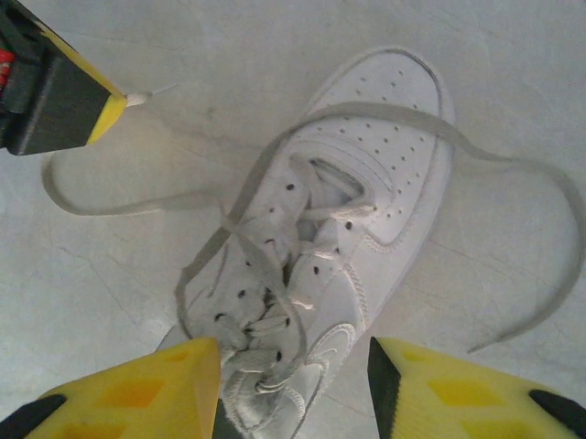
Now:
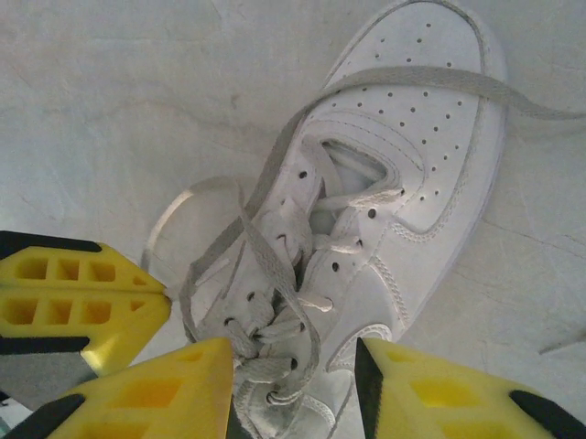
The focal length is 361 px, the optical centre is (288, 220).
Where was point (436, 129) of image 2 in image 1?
[403, 158]
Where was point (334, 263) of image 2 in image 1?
[315, 267]
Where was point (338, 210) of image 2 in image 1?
[320, 221]
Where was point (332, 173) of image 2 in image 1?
[317, 187]
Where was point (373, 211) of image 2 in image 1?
[349, 223]
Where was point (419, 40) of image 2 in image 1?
[393, 84]
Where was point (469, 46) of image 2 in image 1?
[431, 94]
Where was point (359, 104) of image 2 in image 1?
[341, 131]
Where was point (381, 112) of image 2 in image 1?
[360, 139]
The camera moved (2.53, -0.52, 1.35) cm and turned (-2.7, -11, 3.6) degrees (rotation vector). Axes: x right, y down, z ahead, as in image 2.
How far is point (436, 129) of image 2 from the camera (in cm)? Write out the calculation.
Same point in image 1: (403, 158)
Lens distortion: small
With the camera's turn undone = (403, 158) rotated by (2.7, 11, -3.6) degrees = (482, 124)
Disparity in x = 482 - 436 = 46 px
Pixels from centre = 482 - 288 = 194 px
Depth = (focal length · move right - pixels from centre · move ahead) / disparity = (361 · 2.53 - 194 · 1.35) / 46 = (913.33 - 261.9) / 46 = 651.43 / 46 = 14.2 cm
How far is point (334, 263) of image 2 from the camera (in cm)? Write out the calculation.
Same point in image 1: (315, 267)
Lens distortion: small
With the camera's turn undone = (315, 267) rotated by (2.7, 11, -3.6) degrees = (389, 247)
Disparity in x = 389 - 334 = 55 px
Pixels from centre = 389 - 288 = 101 px
Depth = (focal length · move right - pixels from centre · move ahead) / disparity = (361 · 2.53 - 101 · 1.35) / 55 = (913.33 - 136.35) / 55 = 776.98 / 55 = 14.1 cm
